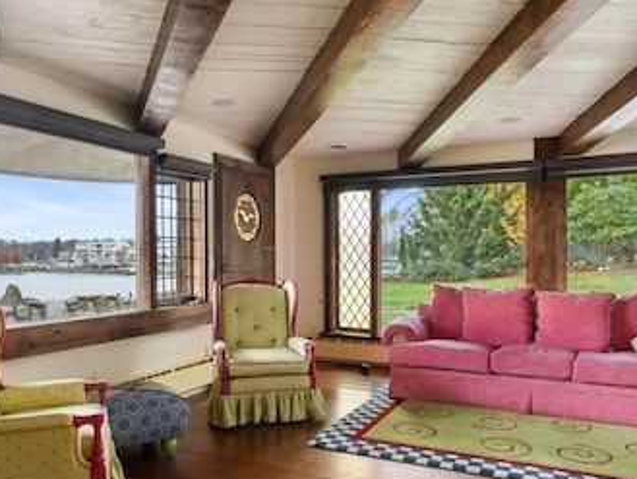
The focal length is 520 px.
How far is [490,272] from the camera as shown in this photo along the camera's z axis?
671 centimetres

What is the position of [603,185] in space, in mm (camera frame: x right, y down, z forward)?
(3291, -617, 6190)

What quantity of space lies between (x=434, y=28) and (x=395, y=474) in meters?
2.50

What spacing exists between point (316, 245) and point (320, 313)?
0.78m

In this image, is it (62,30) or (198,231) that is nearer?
(62,30)

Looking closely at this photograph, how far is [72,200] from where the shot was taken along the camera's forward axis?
3.68 m

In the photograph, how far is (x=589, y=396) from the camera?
3.78 m

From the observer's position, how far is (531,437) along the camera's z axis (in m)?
3.41

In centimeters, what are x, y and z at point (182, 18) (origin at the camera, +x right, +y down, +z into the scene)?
(-66, -106, 251)

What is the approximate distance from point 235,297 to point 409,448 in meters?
1.76

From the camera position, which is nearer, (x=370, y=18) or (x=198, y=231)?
(x=370, y=18)

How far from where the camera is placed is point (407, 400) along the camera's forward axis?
4.22 metres

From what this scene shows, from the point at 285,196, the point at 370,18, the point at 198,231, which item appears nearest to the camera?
the point at 370,18

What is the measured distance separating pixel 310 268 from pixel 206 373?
1868mm

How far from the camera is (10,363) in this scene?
9.80 feet

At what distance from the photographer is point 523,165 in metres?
5.11

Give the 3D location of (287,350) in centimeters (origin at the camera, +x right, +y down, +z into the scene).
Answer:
(-25, 87, 403)

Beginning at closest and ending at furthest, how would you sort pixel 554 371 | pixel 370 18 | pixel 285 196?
1. pixel 370 18
2. pixel 554 371
3. pixel 285 196

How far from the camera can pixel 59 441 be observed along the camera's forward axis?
6.85ft

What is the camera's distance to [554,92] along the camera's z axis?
12.9ft

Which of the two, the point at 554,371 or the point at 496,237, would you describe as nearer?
the point at 554,371

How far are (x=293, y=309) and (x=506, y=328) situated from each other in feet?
5.81

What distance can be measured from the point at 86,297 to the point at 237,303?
3.67 feet
